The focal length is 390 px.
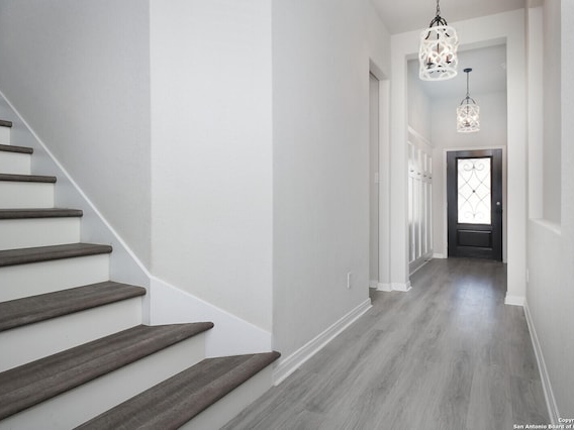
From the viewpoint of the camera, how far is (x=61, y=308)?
1562mm

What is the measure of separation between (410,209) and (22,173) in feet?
14.5

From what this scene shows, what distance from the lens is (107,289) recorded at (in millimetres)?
1893

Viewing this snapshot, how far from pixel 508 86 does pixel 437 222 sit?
12.1 feet

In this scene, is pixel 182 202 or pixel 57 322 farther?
pixel 182 202

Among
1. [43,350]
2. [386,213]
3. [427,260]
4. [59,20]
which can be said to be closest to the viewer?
[43,350]

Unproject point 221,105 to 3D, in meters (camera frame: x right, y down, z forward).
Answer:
(-0.35, -0.58, 2.06)

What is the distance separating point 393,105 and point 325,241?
91.3 inches

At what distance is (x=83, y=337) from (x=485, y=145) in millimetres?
6960

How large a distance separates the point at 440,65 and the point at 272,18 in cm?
160

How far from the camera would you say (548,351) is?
205 cm

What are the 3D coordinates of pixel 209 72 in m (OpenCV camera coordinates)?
(-0.41, -0.75, 2.04)

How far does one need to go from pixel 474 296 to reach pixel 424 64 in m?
2.47

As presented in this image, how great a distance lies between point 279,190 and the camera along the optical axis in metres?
2.15

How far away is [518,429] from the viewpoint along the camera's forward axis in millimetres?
1715

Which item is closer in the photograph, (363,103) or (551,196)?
(551,196)

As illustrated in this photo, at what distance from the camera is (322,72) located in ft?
8.86

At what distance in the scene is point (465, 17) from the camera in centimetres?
406

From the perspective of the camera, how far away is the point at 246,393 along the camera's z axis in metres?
1.88

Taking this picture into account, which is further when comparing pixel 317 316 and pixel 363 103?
pixel 363 103

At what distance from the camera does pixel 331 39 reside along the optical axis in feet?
9.36

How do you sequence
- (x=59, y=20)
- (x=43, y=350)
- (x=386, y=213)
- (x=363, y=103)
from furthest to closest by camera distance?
(x=386, y=213), (x=363, y=103), (x=59, y=20), (x=43, y=350)

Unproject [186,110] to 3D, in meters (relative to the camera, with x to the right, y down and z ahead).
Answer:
(-0.52, -0.54, 2.01)
